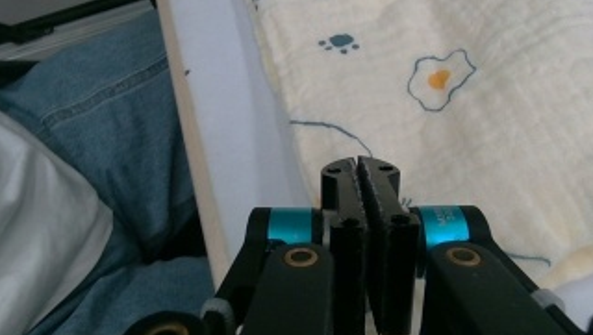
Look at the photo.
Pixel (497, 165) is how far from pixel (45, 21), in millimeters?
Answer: 1662 mm
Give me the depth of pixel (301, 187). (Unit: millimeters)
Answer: 150 mm
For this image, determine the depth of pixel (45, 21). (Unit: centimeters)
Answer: 142.2 cm
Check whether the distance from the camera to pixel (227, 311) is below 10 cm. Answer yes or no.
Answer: yes
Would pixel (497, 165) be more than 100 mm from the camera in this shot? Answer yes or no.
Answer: yes
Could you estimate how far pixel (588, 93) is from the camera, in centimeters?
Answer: 14.6 cm
